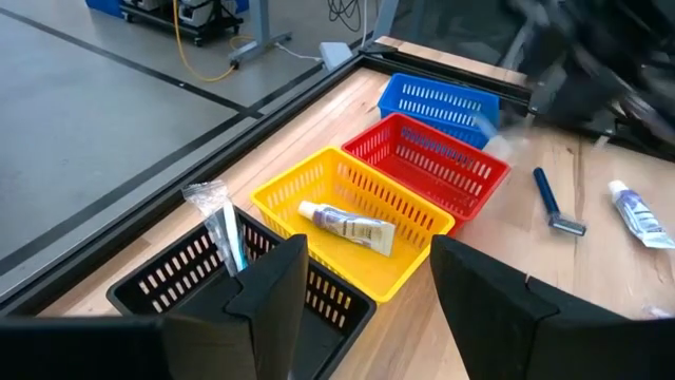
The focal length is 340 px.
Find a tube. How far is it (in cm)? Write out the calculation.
Pixel: (638, 212)
Endpoints: (626, 227), (649, 210)
Size in pixels = sqrt((649 - 626)^2 + (227 - 210)^2) = 29 px
True size ≈ 3.1 cm
Distance = focal length * true size / size in pixels = 340 * 3.1 / 29 = 36.3 cm
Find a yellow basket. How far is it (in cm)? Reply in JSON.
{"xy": [317, 184], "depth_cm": 36.7}
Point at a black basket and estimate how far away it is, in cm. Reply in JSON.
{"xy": [180, 279], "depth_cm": 27.5}
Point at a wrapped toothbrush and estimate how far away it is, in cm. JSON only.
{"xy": [224, 226], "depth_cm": 27.5}
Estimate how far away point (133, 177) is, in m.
1.564
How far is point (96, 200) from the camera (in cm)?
144.9
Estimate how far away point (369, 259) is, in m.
0.329
